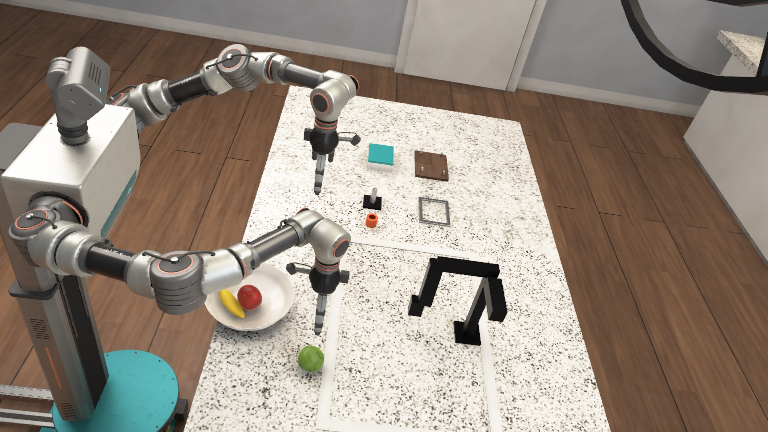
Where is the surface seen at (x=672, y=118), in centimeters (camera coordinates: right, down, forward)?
(265.6, -89.8, 532.7)

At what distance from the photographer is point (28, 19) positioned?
4734 millimetres

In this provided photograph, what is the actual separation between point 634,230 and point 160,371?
310.3 cm

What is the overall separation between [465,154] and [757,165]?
269.0 cm

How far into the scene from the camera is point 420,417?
155.6 centimetres

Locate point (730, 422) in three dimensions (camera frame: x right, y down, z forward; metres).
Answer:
(1.711, 1.020, 2.857)

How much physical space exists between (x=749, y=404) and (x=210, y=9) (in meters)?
4.69

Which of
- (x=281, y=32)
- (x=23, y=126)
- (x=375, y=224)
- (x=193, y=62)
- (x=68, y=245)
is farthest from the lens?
(x=281, y=32)

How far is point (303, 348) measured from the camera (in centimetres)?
159.4

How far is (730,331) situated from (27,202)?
3534 millimetres

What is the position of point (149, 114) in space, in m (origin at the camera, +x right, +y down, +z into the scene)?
(-0.661, -0.286, 1.630)

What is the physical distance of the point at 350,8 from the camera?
15.834 feet

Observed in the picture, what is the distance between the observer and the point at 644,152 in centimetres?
476.0

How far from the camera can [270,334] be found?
1.68 metres

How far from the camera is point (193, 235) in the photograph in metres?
3.21

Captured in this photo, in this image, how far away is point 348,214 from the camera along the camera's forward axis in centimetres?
213.4

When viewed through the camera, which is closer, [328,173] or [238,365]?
[238,365]

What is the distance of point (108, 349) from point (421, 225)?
155.0 cm

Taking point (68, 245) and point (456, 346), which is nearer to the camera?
point (68, 245)

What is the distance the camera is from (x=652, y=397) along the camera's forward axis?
289.4cm

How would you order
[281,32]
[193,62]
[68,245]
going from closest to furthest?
[68,245]
[193,62]
[281,32]

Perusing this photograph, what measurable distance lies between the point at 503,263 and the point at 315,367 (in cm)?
82.8

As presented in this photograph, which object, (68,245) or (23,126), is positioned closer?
(68,245)
